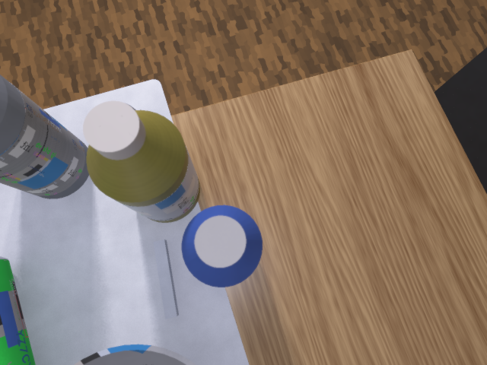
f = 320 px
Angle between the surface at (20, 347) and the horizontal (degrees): 82
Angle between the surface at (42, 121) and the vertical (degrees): 0
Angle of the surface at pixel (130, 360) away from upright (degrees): 29
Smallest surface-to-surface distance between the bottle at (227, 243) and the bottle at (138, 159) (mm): 22
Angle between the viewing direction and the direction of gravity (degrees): 15
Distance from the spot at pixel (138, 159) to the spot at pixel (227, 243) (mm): 72
